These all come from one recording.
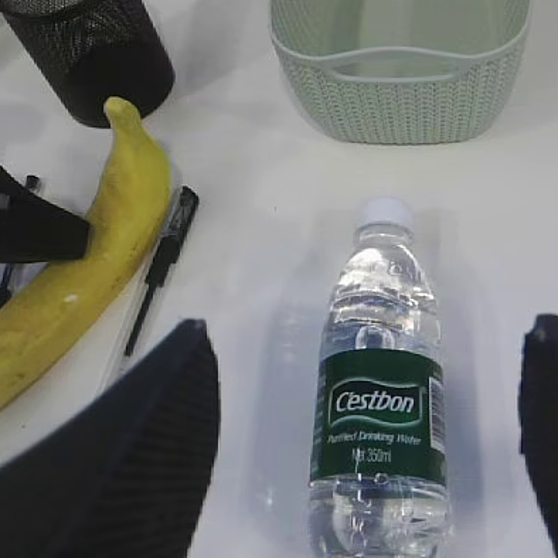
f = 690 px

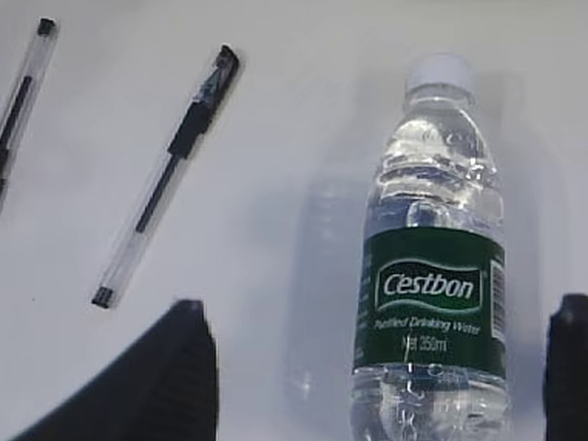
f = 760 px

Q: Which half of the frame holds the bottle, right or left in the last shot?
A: Right.
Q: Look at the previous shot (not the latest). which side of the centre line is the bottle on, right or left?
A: Right.
